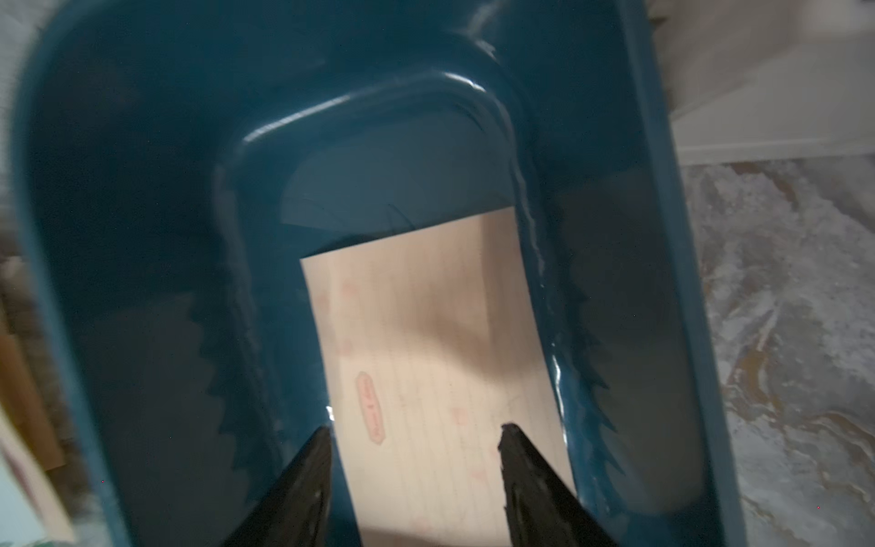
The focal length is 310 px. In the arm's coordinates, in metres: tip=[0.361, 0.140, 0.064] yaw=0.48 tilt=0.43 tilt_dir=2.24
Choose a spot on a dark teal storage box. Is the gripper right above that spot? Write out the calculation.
Dark teal storage box: pixel (232, 137)
Going straight down, the gripper lands at: (431, 380)
Error right in the image ≈ -0.084 m
Error up in the image ≈ 0.101 m
Image right, in the arm's axes = (cos(yaw), sin(yaw)) = (cos(0.48), sin(0.48)) = (0.887, 0.462)
Image up, in the arm's axes = (-sin(yaw), cos(yaw)) = (-0.462, 0.887)
Move = error right × image right + error up × image up = -0.084 × (0.887, 0.462) + 0.101 × (-0.462, 0.887) = (-0.121, 0.051) m
Goal = tip + move = (0.361, 0.140) + (-0.121, 0.051) = (0.240, 0.191) m
Distance to move = √((-0.121)² + 0.051²) = 0.131 m
Lined up (within 0.02 m)? 0.131 ≥ 0.02, so no
